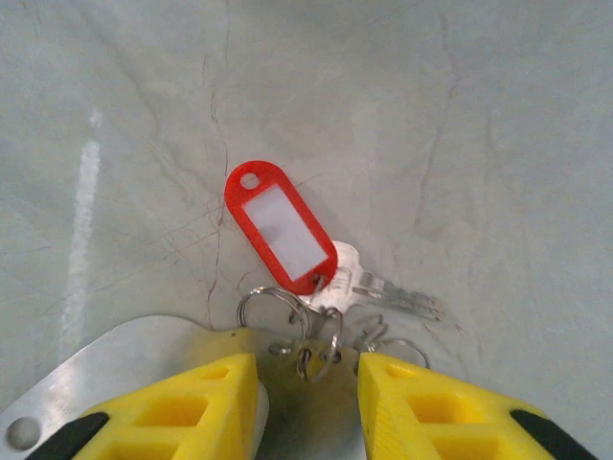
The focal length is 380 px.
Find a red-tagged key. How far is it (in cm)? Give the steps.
Location: (264, 203)
Opposite edges: (238, 165), (322, 287)
Apparent size = sqrt((322 - 238)**2 + (287 - 165)**2) = 148 px
Actual size ~ 4.9 cm
Depth = focal length * actual size / apparent size = 380 * 4.9 / 148 = 12.6 cm
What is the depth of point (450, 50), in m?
0.142
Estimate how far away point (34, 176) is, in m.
0.117
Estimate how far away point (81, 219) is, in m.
0.118
